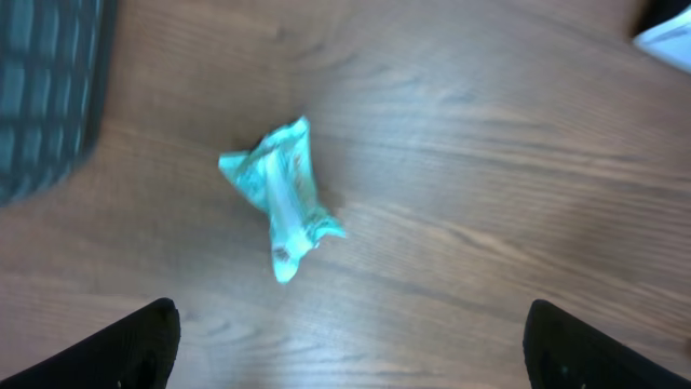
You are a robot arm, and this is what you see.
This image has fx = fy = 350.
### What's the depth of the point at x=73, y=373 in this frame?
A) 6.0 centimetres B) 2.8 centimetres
A) 6.0 centimetres

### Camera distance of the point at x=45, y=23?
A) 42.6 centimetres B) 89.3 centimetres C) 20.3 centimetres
C) 20.3 centimetres

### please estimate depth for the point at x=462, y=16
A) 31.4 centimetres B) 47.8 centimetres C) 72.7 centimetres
A) 31.4 centimetres

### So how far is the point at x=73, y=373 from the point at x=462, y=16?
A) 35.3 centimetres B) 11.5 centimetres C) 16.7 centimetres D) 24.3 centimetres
A) 35.3 centimetres

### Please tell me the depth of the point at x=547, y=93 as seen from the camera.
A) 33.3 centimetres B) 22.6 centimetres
A) 33.3 centimetres

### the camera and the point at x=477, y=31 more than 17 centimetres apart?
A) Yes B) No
A) Yes

